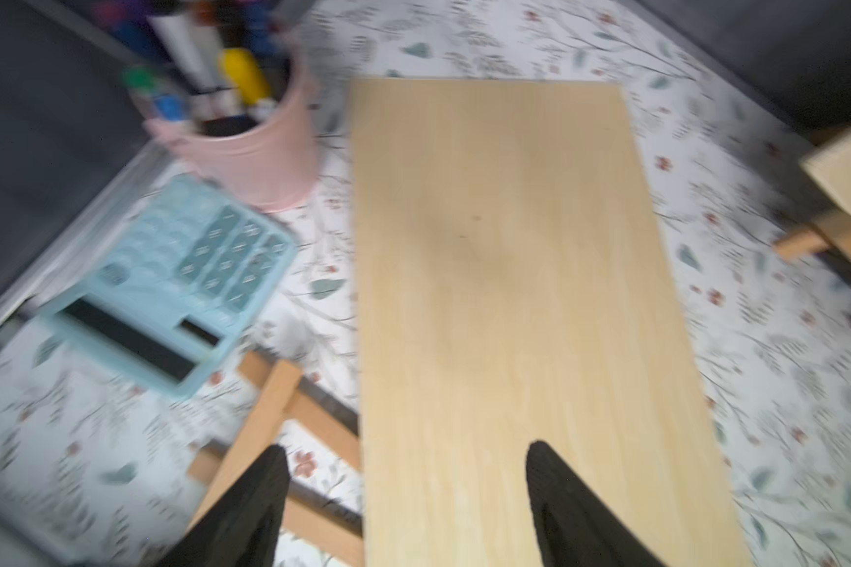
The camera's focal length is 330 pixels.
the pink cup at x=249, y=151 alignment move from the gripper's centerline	96 millimetres to the left; 58 millimetres up
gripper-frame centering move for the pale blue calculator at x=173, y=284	179 millimetres to the left; 36 millimetres down
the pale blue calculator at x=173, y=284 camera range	257 millimetres
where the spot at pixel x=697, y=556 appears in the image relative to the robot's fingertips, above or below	below
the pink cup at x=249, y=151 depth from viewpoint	205 millimetres
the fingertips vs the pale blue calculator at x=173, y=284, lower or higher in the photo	lower
